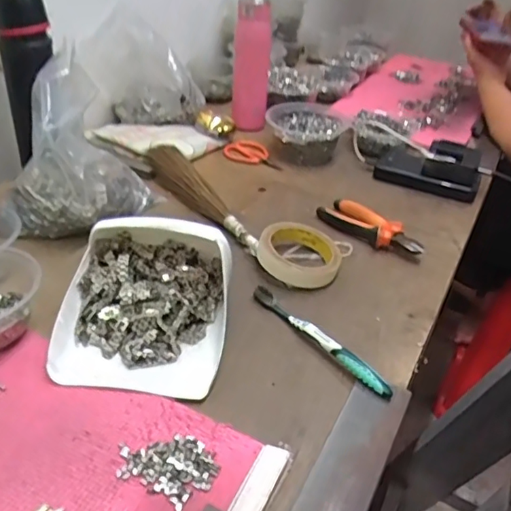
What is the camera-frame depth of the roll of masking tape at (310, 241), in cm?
64.9
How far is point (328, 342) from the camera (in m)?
0.537
